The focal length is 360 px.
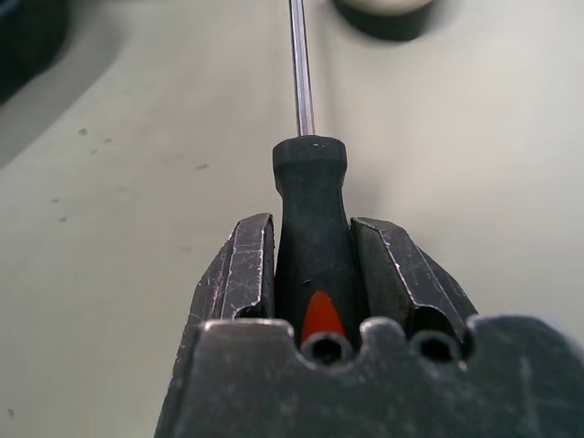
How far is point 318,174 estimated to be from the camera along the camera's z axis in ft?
0.306

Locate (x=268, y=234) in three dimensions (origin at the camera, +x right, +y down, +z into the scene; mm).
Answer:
(-4, 4, 84)

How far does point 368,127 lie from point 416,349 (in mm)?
91

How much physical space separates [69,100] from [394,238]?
160mm

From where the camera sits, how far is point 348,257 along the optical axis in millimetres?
84

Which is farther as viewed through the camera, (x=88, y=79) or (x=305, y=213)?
(x=88, y=79)

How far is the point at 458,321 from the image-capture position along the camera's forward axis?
0.058 meters

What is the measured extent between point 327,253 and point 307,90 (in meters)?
0.057

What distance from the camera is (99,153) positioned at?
0.490ft

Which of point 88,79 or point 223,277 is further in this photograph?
point 88,79

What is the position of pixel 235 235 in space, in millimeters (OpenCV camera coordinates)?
(-12, 4, 81)

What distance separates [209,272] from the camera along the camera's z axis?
0.227ft

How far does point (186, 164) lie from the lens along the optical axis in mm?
140

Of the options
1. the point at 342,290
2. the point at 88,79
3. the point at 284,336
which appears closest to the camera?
the point at 284,336

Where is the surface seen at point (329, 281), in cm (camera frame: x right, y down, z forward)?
(0.9, 1.4, 7.9)

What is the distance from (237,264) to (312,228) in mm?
24

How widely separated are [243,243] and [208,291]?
1.5 cm

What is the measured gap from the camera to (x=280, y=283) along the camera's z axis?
0.271 feet

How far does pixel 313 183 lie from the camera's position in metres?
0.092

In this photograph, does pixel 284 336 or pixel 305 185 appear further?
pixel 305 185

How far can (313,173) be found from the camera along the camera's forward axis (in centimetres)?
9.3

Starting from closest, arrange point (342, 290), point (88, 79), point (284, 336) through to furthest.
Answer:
point (284, 336) → point (342, 290) → point (88, 79)
